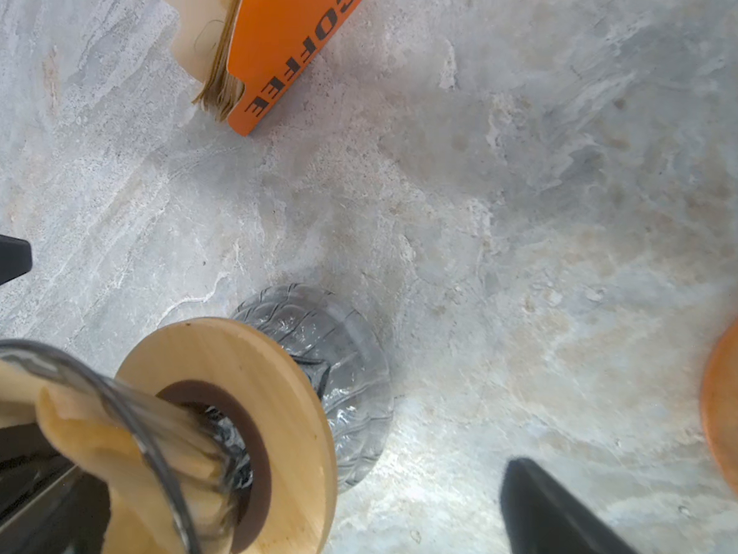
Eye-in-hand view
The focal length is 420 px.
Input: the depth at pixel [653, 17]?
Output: 20.6 cm
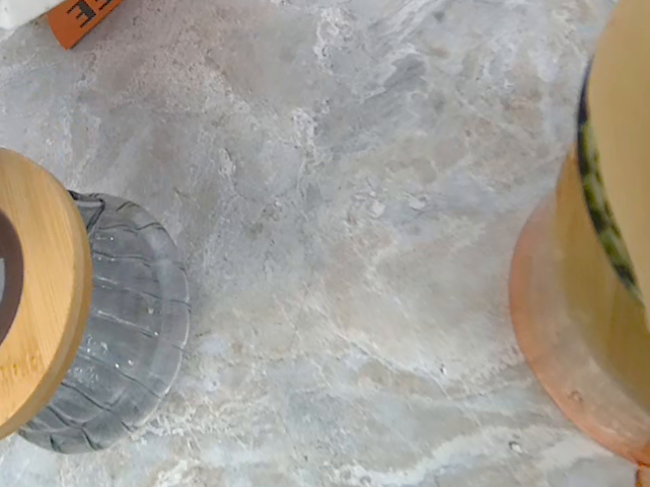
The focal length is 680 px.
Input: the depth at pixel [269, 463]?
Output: 29.7 cm
